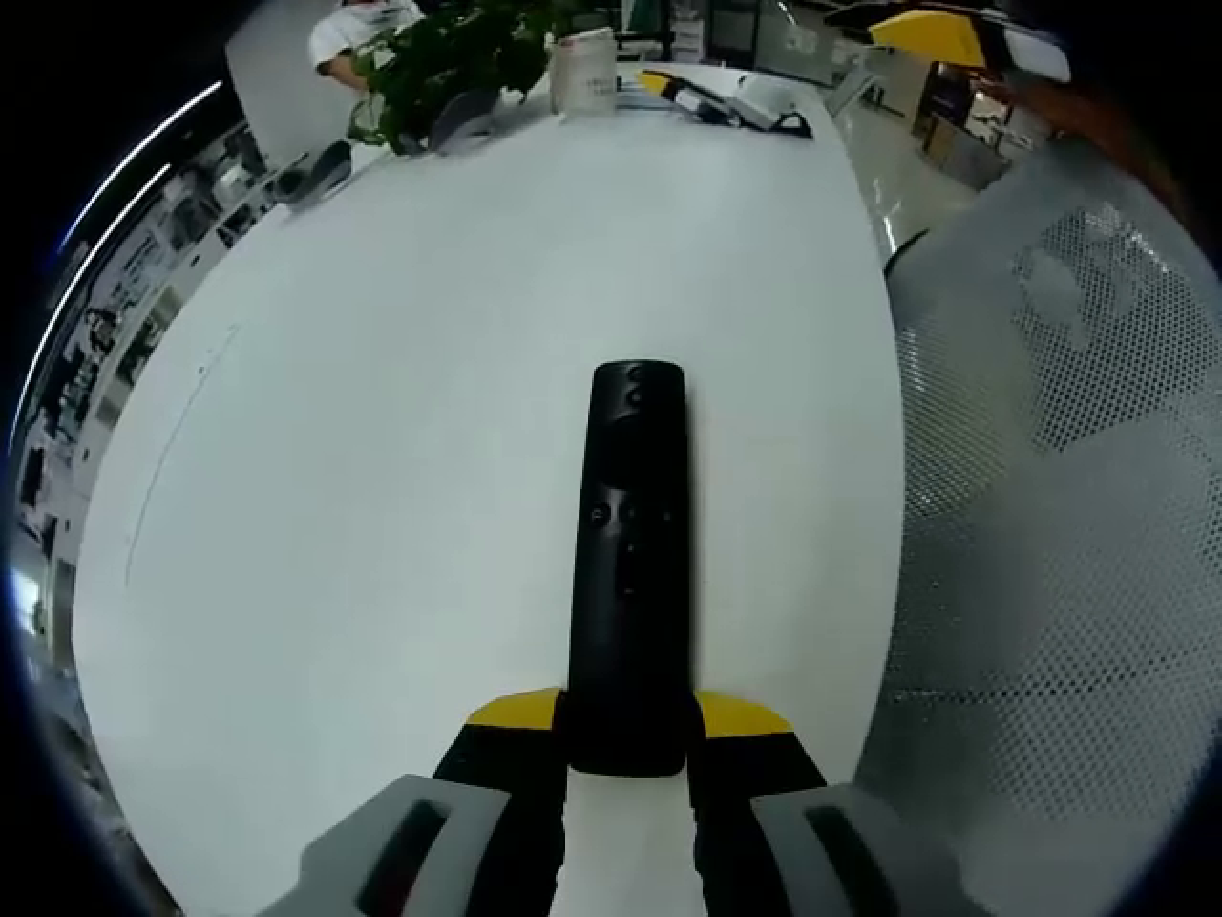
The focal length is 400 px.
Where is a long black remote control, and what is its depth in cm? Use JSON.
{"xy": [625, 707], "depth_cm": 10.1}
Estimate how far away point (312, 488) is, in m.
0.156
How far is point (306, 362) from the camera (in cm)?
19.3
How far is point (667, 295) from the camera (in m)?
0.191
